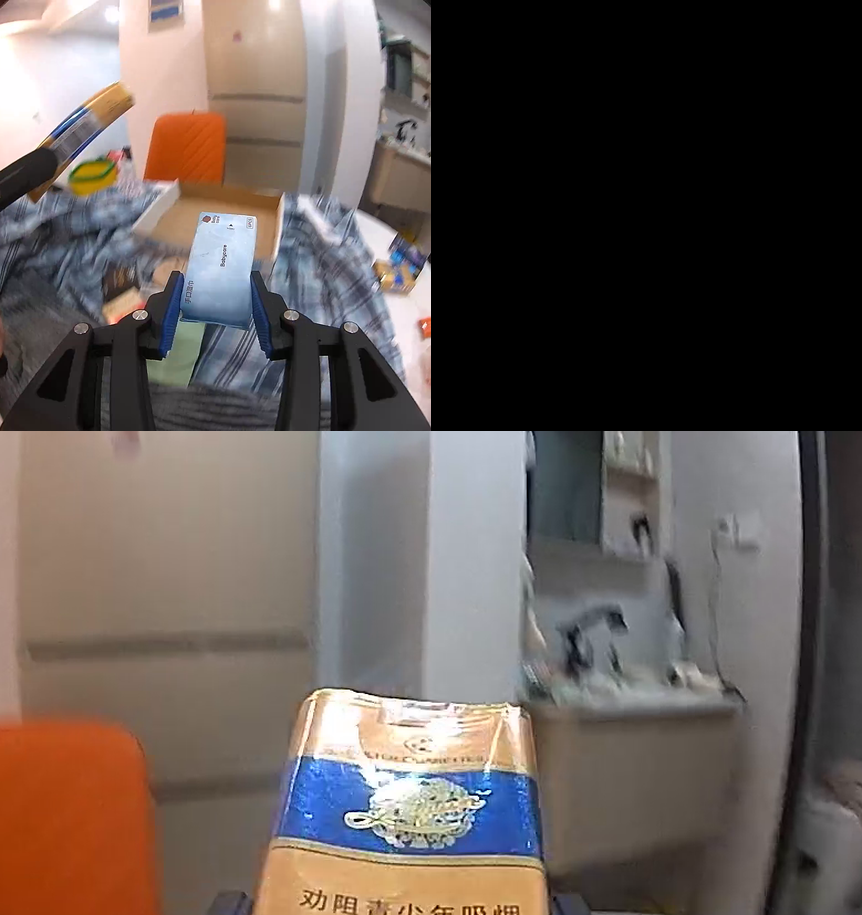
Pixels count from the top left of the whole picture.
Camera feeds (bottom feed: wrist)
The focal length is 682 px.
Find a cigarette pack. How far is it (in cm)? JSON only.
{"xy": [405, 879], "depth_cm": 11.1}
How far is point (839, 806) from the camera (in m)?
2.05
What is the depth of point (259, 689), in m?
1.17
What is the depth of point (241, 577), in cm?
112.0
